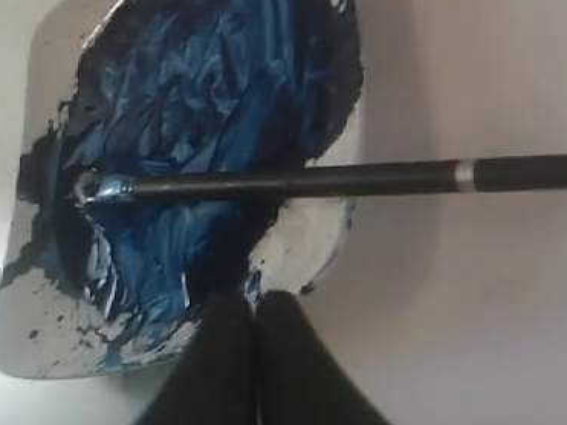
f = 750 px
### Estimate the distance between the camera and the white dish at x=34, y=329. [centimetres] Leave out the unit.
37.4

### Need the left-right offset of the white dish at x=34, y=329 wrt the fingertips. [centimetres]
left 10.0

